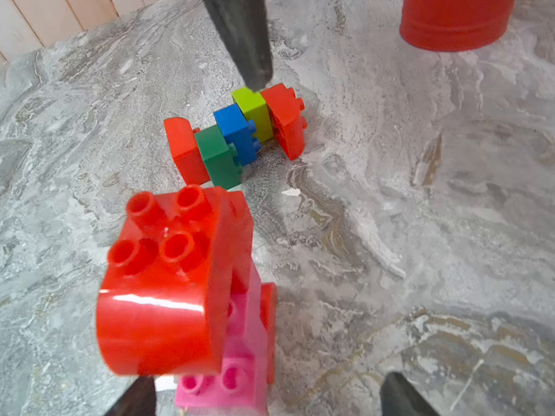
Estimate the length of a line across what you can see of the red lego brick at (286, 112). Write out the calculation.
True span ≈ 5.5 cm
Edge pixels: (277, 84), (300, 153)
Span in the image = √((300 - 277)² + (153 - 84)²) = 73 px
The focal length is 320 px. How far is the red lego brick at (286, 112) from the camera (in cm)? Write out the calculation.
Depth = focal length × true span / span in the image = 320 × 5.5 / 73 = 24.1 cm
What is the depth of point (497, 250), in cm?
17.5
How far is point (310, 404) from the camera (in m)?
0.15
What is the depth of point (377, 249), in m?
0.19
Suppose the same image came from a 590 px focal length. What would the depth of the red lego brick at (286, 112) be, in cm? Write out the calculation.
Depth = focal length × true span / span in the image = 590 × 5.5 / 73 = 44.5 cm
